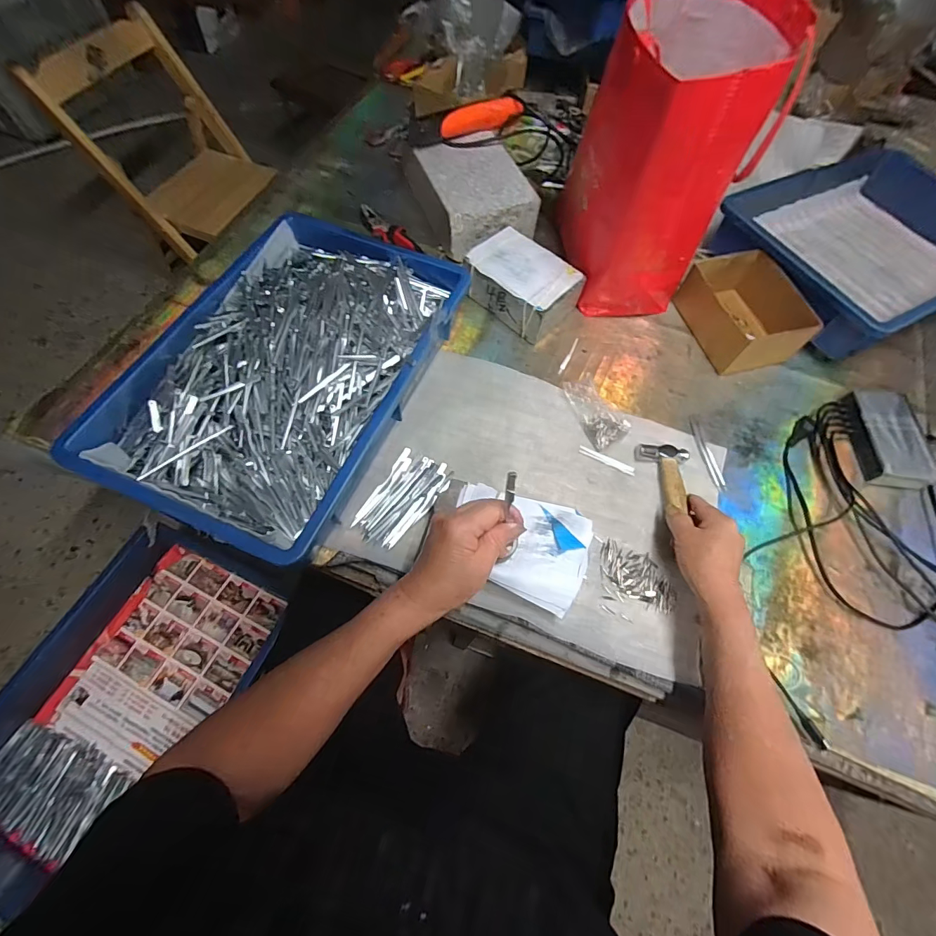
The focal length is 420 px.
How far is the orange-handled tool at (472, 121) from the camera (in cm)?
66.1
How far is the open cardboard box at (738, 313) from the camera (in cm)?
60.4
